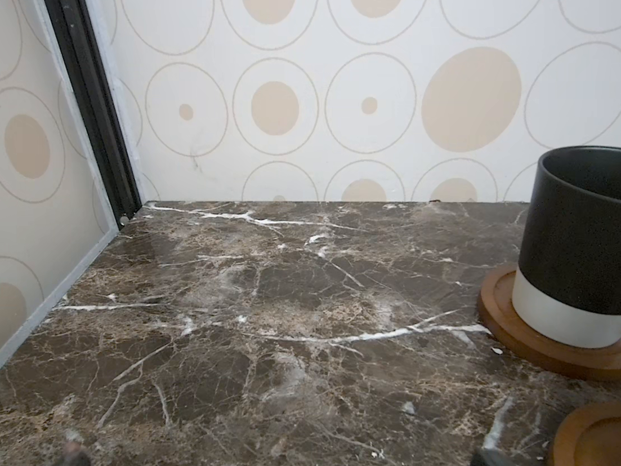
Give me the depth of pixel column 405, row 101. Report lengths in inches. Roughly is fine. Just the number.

18

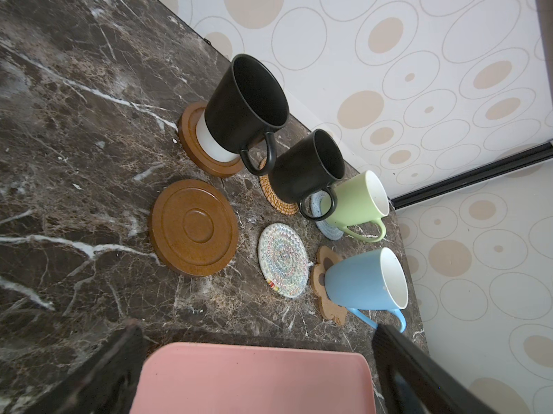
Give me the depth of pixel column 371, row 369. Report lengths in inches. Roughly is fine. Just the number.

17

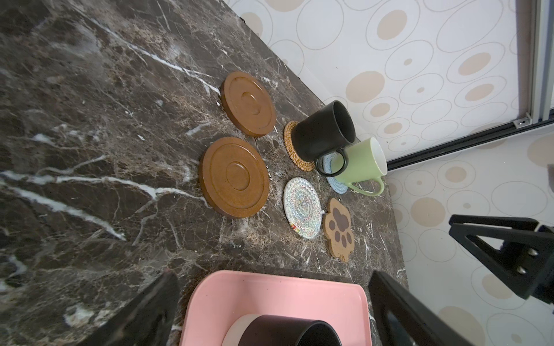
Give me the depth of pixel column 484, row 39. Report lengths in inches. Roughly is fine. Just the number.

17

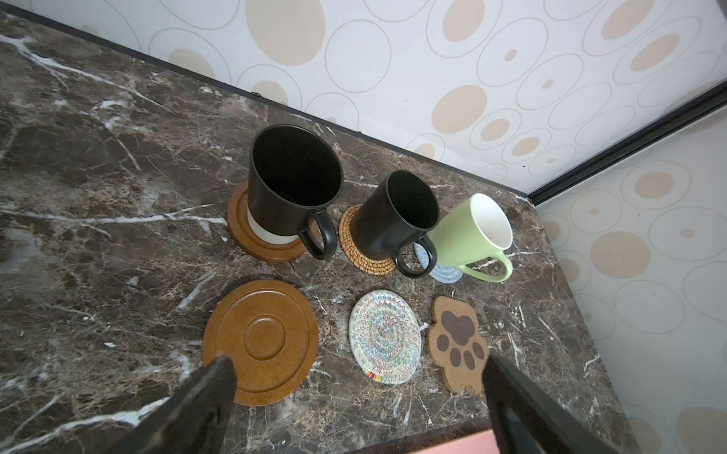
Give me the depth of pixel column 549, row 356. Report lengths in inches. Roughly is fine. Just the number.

18

